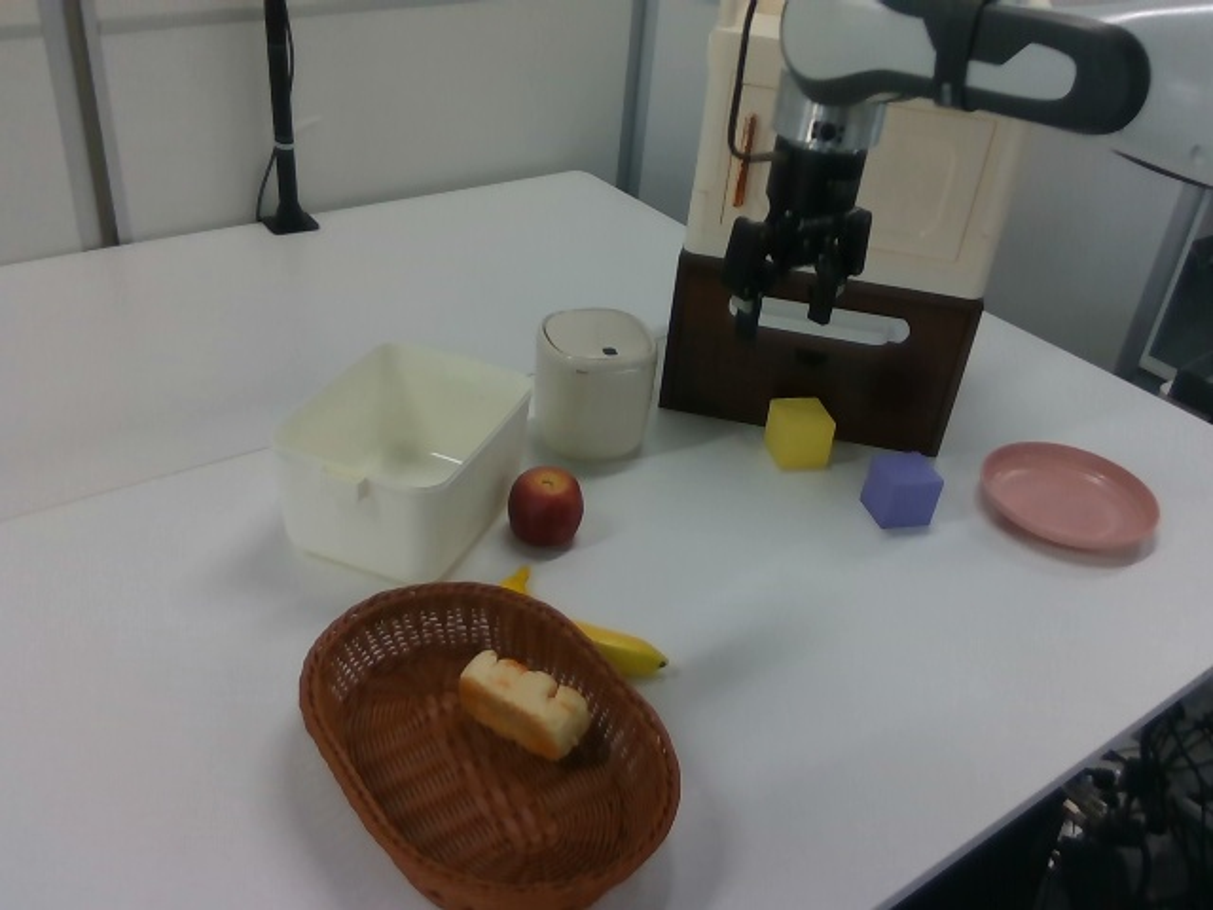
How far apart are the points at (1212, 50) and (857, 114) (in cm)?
29.9
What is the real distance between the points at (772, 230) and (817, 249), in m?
0.06
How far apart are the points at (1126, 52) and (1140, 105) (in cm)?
3.0
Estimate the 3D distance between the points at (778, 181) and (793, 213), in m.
0.03
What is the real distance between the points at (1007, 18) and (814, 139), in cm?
23.7
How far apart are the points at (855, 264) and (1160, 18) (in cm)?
39.8
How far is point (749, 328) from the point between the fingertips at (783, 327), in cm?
5.0
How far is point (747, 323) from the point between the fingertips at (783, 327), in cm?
5.5
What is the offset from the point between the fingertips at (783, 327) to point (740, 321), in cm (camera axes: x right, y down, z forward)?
-4.2, -0.1, -3.6
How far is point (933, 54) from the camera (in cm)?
69.8
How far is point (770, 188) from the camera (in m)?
0.94
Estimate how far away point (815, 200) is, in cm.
91.7
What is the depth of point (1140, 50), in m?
0.62
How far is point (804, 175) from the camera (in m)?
0.91
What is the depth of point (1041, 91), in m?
0.66
